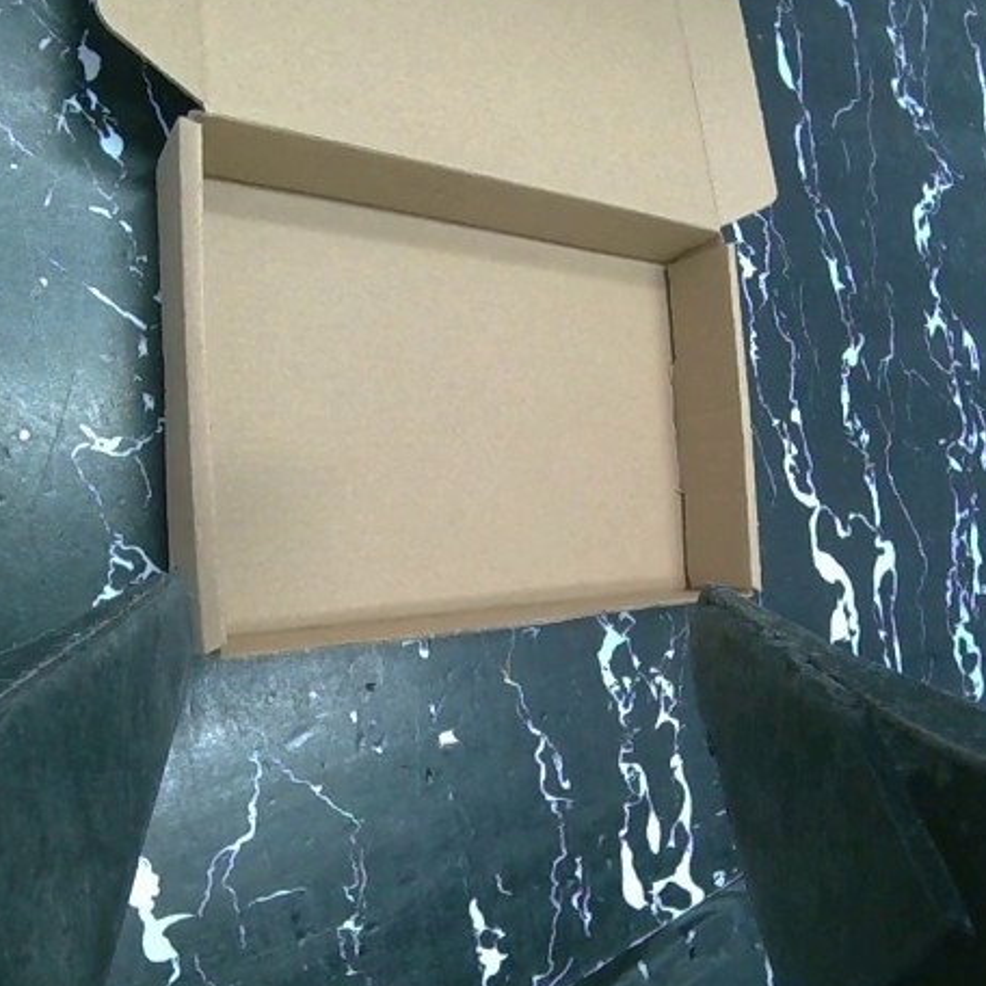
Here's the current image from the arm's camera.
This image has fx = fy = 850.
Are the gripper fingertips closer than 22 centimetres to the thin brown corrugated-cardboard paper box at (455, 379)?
Yep.
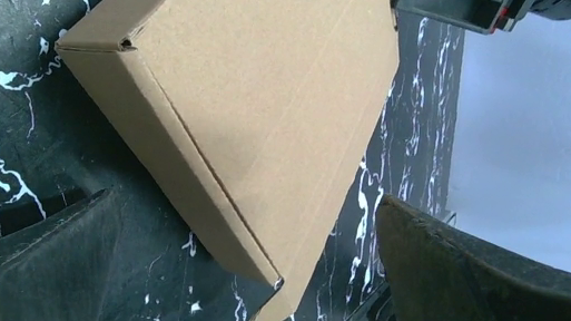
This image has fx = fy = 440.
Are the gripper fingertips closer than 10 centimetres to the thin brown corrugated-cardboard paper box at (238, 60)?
Yep.
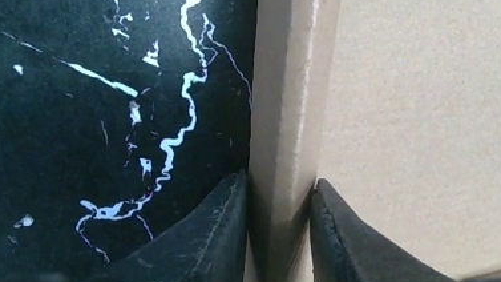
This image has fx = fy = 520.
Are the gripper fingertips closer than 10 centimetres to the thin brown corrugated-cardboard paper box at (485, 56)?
Yep.
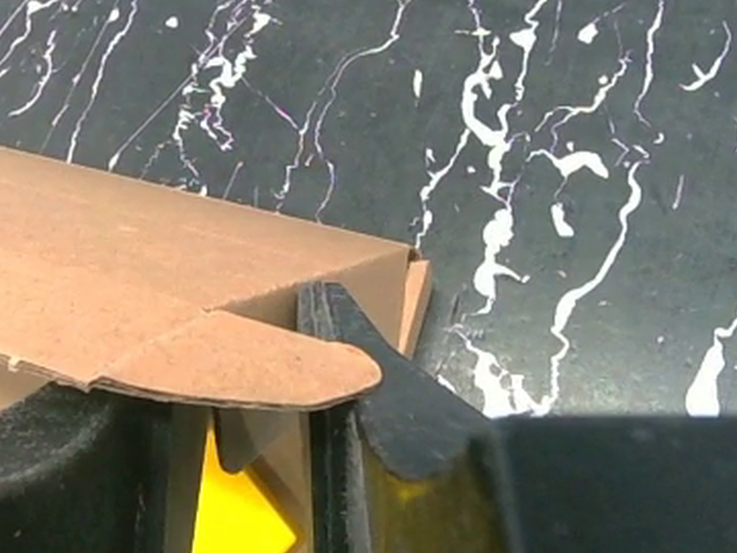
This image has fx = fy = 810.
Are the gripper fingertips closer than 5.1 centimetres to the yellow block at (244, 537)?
Nope.
